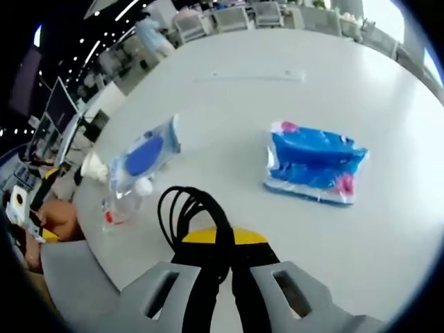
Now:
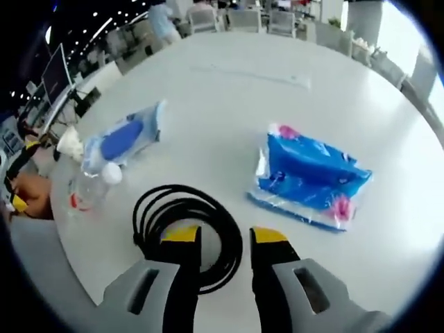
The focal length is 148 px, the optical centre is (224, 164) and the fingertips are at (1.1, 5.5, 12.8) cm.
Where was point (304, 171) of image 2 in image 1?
[306, 158]
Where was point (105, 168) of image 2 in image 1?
[137, 183]
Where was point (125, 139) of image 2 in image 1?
[149, 155]
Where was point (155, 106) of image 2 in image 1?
[170, 121]
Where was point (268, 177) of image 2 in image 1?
[278, 167]
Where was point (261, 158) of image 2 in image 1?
[270, 153]
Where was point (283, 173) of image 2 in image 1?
[290, 162]
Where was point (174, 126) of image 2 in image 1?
[190, 136]
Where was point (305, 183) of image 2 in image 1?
[309, 168]
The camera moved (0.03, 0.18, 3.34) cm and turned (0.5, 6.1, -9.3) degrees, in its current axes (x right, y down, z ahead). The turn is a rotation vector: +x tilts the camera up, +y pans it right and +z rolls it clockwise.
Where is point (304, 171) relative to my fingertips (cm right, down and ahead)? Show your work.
Match in image 1: (306, 158)
Lens distortion: too large to triangulate
Estimated depth ≈ 13.7 cm
Right of the camera ≈ 8.2 cm
Down from the camera ≈ 0.7 cm
From the fingertips = (right, down, depth) − fingertips = (8.2, 0.7, 13.7) − (1.1, 5.5, 12.8) = (7.1, -4.8, 0.9) cm
Would the fingertips close on that exact spot? no
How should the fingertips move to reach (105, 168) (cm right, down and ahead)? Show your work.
Match in image 1: (137, 183)
Lens distortion: too large to triangulate
Estimated depth ≈ 15.5 cm
Right of the camera ≈ -16.6 cm
Down from the camera ≈ 0.7 cm
From the fingertips = (right, down, depth) − fingertips = (-16.6, 0.7, 15.5) − (1.1, 5.5, 12.8) = (-17.7, -4.8, 2.7) cm
Would the fingertips close on that exact spot? no
